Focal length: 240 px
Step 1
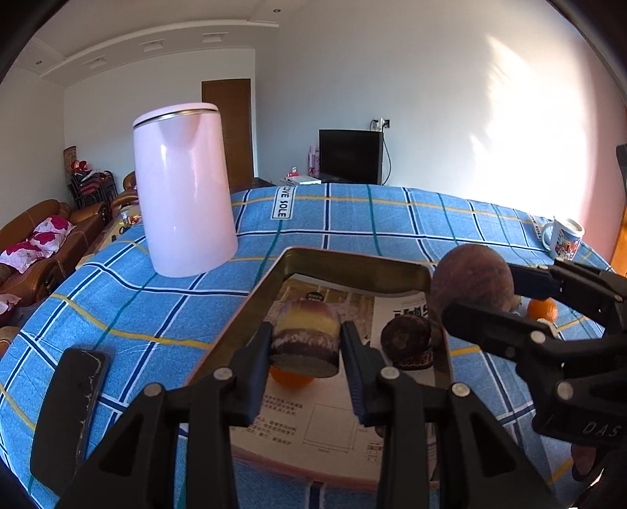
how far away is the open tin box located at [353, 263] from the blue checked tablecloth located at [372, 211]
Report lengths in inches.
7.8 inches
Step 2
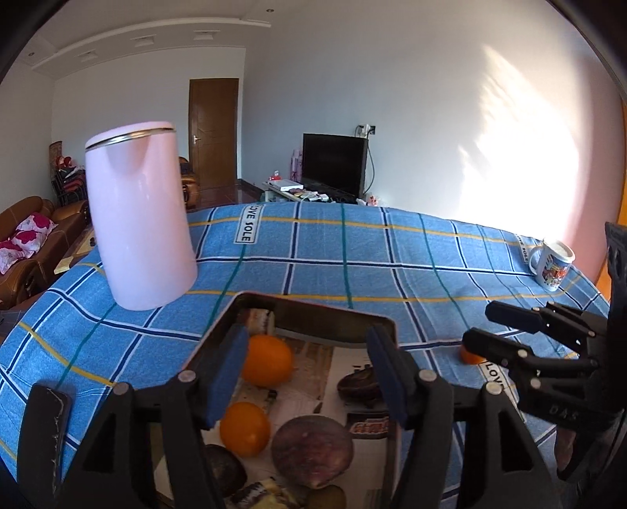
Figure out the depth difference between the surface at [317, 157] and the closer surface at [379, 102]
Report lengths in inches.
20.1 inches
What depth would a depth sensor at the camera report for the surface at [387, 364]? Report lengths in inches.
3.3 inches
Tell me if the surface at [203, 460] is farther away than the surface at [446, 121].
nope
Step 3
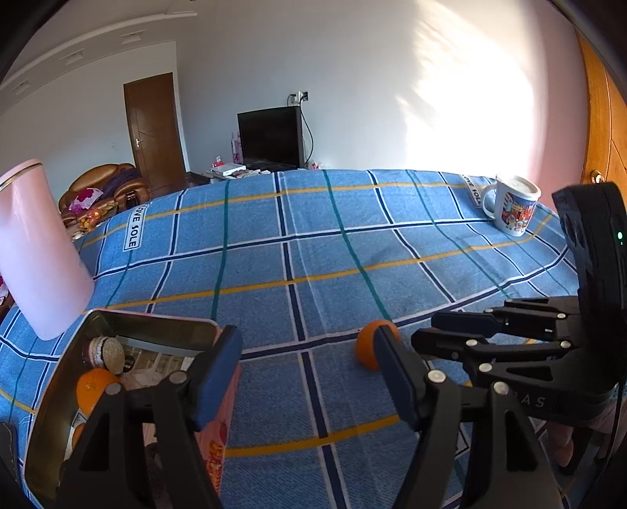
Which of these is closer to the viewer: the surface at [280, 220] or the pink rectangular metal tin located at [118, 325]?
the pink rectangular metal tin located at [118, 325]
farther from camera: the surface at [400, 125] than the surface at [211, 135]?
nope
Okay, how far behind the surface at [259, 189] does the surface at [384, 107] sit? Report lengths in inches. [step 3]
27.1 inches
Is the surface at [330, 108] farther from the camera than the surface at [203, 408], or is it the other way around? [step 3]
the surface at [330, 108]
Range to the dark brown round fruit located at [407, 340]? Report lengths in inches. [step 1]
6.5 inches
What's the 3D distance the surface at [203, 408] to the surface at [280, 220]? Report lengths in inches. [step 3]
11.0 inches
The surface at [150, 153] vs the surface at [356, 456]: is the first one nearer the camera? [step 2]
nope
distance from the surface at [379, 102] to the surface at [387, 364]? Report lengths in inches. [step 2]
71.5 inches
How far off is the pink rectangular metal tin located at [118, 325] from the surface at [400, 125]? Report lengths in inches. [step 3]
53.1 inches
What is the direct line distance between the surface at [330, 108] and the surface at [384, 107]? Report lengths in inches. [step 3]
15.1 inches
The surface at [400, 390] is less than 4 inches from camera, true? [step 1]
yep
